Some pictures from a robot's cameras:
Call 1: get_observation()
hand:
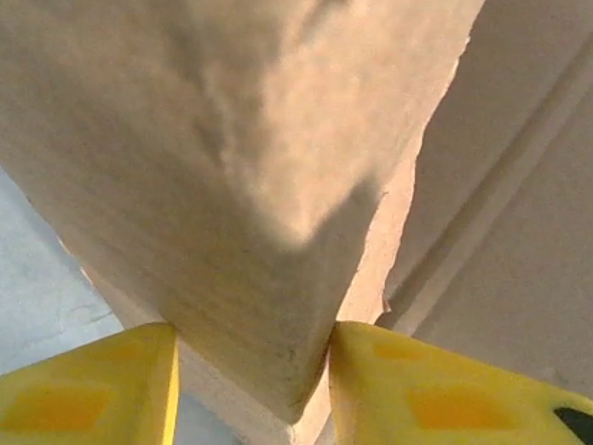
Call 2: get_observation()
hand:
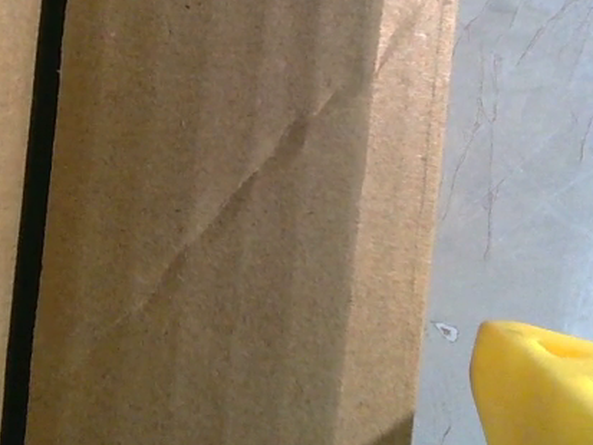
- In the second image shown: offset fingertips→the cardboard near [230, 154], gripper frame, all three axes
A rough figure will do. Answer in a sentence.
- The gripper-frame move from the fingertips to the cardboard near [230, 154] is 0 centimetres left, 4 centimetres up and 0 centimetres back.
